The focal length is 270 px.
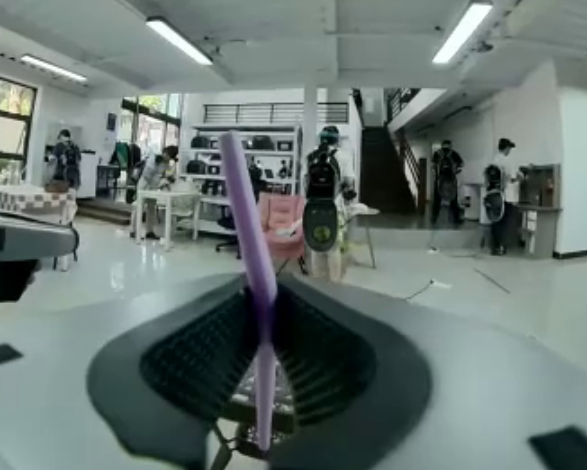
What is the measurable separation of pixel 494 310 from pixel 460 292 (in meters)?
0.451

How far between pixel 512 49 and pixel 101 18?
16.874ft

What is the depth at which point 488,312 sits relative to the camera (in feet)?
7.170

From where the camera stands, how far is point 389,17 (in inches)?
84.75

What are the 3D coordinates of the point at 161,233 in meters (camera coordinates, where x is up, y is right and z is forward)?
(-0.052, -2.003, 3.979)

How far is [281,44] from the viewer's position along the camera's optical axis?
113.02 inches

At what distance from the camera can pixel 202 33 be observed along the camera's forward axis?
8.480 feet

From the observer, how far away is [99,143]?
4463mm

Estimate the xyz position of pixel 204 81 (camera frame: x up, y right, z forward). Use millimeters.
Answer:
(2560, -1555, 3992)

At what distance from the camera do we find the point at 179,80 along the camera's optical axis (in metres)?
3.979

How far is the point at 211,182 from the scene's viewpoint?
13.414 feet

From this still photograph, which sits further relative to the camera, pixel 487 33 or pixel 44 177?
pixel 44 177

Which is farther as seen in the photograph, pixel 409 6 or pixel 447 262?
pixel 447 262

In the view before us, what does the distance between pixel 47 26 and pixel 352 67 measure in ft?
14.598

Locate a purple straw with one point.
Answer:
[247, 227]

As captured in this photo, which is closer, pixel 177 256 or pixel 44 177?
pixel 177 256

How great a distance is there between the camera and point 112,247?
10.499 feet

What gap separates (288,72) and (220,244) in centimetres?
289.7
